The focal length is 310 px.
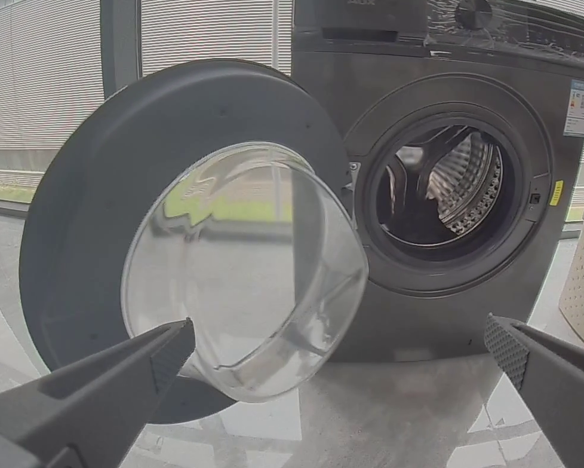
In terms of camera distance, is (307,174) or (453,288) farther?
(453,288)

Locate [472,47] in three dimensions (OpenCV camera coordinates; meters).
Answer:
(0.286, -0.289, 0.383)

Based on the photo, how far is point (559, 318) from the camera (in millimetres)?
797

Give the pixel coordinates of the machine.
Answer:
(463, 162)

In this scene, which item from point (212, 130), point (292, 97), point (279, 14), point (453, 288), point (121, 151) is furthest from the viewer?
point (279, 14)

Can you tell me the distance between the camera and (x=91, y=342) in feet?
0.87

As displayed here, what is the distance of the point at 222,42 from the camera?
1003 mm

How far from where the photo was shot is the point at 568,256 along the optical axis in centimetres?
105.5

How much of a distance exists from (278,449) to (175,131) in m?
0.64

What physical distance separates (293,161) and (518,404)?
77.3cm

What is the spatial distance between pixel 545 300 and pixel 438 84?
92.1cm

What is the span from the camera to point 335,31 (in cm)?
40.6

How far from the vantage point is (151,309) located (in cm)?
29.2

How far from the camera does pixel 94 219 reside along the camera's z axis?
0.757ft

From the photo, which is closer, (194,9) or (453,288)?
(453,288)

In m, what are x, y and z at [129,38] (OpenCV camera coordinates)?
(-0.647, -0.703, 0.969)

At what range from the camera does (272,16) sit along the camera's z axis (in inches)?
36.47

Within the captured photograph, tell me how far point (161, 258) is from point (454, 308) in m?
0.63
